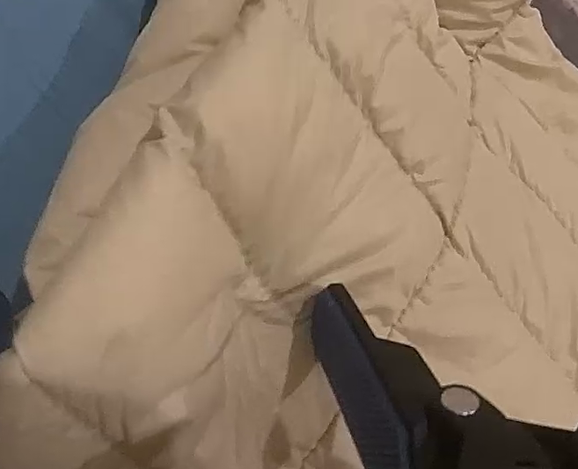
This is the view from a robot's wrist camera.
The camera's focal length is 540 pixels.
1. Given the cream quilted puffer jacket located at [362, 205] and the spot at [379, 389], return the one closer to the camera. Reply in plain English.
Measured from the camera, the closer of the cream quilted puffer jacket located at [362, 205] and the spot at [379, 389] is the spot at [379, 389].
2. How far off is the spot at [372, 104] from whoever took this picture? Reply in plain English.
In camera coordinates, the spot at [372, 104] has a depth of 0.146 metres.
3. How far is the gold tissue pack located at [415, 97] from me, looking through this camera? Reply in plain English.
I can't answer that: there isn't a gold tissue pack in the photo.
